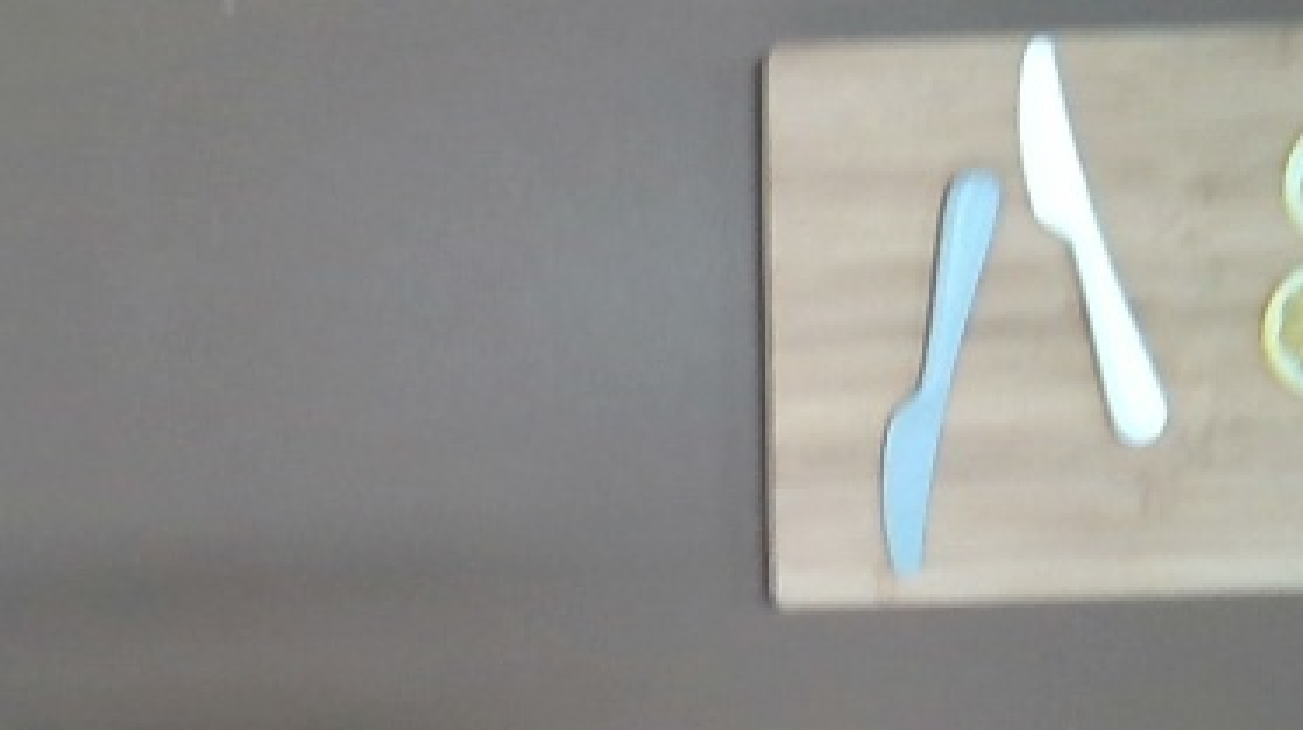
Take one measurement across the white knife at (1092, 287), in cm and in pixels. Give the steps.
Real size ≈ 17.1 cm
Endpoints: (1023, 62), (1142, 446)
Size in pixels = √((1142 - 1023)² + (446 - 62)²) = 402 px
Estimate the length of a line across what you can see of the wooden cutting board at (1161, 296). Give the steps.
Real size ≈ 24.1 cm
Endpoints: (1153, 29), (1171, 595)
Size in pixels = √((1171 - 1153)² + (595 - 29)²) = 566 px
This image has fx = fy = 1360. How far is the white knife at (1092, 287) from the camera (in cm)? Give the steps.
Depth = focal length × real size / size in pixels = 1360 × 17.1 / 402 = 57.9 cm
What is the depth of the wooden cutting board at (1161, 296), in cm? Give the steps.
Depth = focal length × real size / size in pixels = 1360 × 24.1 / 566 = 57.9 cm
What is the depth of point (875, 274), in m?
0.58
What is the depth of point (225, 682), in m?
0.61
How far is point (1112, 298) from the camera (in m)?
0.57
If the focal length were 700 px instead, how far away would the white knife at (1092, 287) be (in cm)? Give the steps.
Depth = focal length × real size / size in pixels = 700 × 17.1 / 402 = 29.8 cm
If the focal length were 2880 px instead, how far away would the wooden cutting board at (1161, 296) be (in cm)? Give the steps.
Depth = focal length × real size / size in pixels = 2880 × 24.1 / 566 = 122.6 cm
